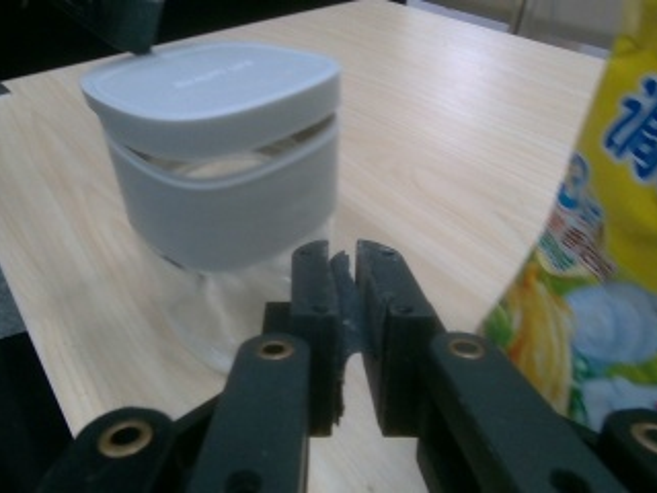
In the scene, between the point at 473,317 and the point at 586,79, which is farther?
the point at 586,79

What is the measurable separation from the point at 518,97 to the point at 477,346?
41.0 cm

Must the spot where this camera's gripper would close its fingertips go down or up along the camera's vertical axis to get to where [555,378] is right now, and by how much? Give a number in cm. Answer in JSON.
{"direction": "down", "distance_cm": 3.3}

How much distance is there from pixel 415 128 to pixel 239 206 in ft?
0.895

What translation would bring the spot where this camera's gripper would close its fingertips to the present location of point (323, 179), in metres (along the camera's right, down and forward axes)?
(-0.004, -0.032, 0.041)

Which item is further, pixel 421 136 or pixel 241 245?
pixel 421 136

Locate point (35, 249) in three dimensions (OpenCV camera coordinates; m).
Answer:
(-0.178, 0.002, 0.258)

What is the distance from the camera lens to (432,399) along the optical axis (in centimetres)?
7.1

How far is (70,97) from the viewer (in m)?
0.403

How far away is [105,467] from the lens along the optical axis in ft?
0.162

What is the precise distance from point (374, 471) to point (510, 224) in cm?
17.7

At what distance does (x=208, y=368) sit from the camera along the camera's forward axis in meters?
0.202

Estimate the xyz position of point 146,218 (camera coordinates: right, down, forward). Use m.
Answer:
(-0.063, -0.010, 0.150)

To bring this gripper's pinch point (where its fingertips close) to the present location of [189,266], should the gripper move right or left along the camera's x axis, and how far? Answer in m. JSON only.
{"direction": "left", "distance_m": 0.049}

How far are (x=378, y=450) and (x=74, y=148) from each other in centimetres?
31.7

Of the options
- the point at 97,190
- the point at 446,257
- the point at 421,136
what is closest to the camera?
the point at 446,257

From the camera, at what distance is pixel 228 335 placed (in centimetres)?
21.2

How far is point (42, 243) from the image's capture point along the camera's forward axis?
0.861 ft

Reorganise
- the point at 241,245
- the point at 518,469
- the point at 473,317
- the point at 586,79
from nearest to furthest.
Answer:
the point at 518,469 → the point at 241,245 → the point at 473,317 → the point at 586,79

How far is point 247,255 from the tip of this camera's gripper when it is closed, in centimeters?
4.3

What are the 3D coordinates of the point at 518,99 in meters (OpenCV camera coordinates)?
(0.173, -0.134, 0.418)

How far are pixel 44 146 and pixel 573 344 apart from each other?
38.0 centimetres

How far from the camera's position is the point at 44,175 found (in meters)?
0.312

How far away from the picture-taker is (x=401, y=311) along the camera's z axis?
0.254 ft

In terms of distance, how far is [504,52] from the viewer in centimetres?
50.5

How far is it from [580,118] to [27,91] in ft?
1.664

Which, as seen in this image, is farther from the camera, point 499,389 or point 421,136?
point 421,136
